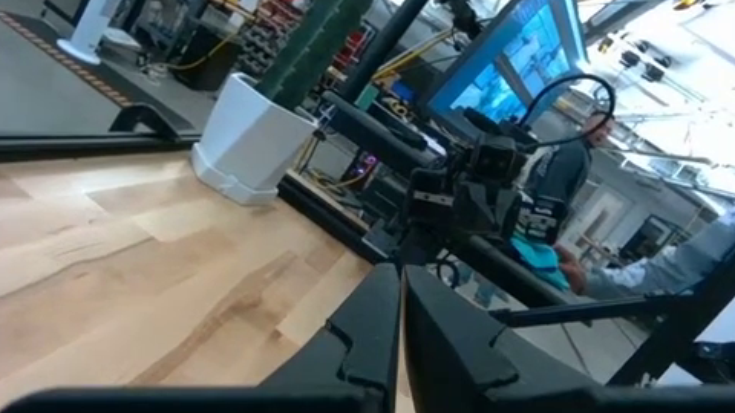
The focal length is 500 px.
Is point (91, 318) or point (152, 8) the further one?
point (152, 8)

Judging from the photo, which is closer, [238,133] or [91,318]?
[91,318]

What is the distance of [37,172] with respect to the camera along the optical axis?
362 mm

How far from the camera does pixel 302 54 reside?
65.2 cm

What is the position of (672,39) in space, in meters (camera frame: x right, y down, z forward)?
(2.645, -1.456, 4.308)

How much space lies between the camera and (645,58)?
4.417 metres

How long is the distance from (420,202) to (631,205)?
4.307m

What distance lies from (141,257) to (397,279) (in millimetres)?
303

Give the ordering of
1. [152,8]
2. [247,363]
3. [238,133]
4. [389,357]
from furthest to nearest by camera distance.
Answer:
[152,8] → [238,133] → [247,363] → [389,357]

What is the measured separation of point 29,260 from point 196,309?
0.105 meters

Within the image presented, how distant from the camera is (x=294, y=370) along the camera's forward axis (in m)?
0.061

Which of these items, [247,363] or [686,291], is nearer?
[247,363]

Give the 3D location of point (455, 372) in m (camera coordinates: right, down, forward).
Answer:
(0.012, 0.022, 0.068)

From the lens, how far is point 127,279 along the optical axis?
32.3 cm

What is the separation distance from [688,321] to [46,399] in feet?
2.738

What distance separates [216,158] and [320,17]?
23.4 centimetres

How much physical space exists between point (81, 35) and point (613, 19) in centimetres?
396.7

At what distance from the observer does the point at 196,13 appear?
3517 mm

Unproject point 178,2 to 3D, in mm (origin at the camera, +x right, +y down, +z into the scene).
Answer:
(-1380, -1490, 3536)

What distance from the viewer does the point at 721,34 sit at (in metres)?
4.040

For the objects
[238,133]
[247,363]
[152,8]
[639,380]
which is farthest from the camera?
[152,8]

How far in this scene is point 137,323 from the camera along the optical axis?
298mm

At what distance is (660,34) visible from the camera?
170.27 inches
